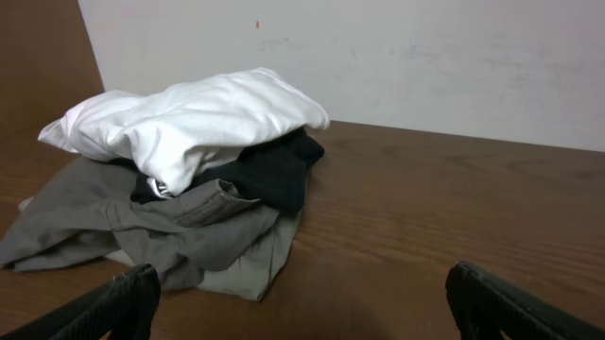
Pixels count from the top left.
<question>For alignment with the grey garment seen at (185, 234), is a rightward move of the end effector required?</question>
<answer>no</answer>
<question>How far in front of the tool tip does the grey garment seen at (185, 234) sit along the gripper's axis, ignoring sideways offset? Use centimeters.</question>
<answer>approximately 13 cm</answer>
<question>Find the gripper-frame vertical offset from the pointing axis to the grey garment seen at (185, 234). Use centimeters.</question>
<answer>down 8 cm</answer>
